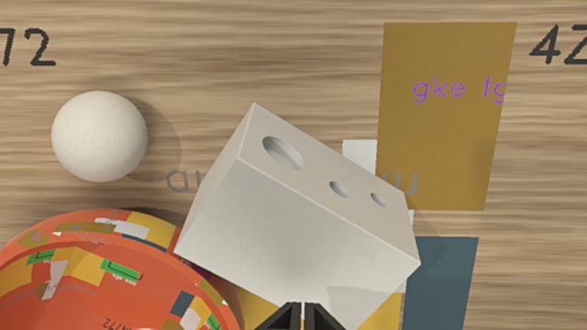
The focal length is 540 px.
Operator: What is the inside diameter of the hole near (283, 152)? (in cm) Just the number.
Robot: 1.6
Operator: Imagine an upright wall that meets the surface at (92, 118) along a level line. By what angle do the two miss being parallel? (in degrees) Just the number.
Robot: 40
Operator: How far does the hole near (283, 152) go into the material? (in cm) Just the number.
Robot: 0.5
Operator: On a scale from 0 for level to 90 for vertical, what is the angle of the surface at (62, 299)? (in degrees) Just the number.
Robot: 42
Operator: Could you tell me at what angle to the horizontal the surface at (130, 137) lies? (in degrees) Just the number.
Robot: 63
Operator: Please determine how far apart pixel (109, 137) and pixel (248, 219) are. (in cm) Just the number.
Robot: 5.1
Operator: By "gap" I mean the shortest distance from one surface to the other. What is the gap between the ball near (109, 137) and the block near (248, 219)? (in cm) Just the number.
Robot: 2.3
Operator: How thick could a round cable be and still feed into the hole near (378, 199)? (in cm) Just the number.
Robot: 0.7
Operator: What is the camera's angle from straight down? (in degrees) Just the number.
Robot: 29
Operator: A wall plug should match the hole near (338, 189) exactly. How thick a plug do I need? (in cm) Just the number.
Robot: 0.8
